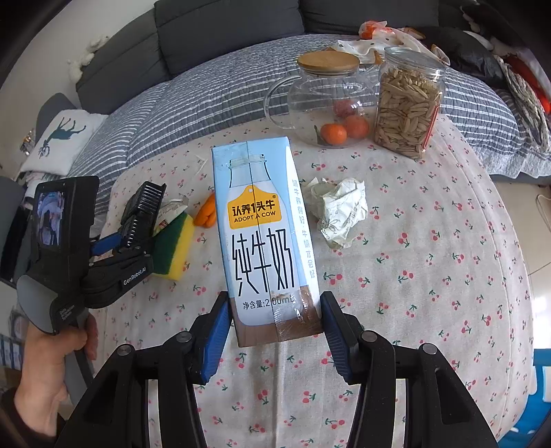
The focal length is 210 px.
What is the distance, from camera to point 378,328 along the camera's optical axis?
17.6 centimetres

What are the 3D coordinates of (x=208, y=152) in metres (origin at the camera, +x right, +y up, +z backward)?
(-0.122, 0.161, -0.342)

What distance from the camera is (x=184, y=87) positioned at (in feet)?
1.510

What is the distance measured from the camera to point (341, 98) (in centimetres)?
22.2

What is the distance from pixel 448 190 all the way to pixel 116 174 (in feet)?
2.343

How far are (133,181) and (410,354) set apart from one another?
0.518 meters

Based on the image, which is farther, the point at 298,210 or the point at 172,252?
the point at 172,252

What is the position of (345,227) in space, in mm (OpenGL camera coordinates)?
(66, 15, -199)

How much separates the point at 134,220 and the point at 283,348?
0.230m

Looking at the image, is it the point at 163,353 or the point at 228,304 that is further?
the point at 228,304

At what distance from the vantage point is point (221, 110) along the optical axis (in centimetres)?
35.0

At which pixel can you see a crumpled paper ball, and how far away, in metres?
(339, 210), 0.190 metres

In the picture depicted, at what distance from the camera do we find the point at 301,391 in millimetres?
165

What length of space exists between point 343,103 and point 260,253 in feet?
0.800

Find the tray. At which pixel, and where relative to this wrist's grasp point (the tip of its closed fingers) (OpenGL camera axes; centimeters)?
[141, 214], offset (-17.4, 7.3, -10.1)

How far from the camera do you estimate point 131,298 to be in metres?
0.260

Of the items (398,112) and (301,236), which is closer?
(301,236)

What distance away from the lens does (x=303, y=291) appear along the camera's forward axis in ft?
0.332

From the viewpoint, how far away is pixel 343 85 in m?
0.206
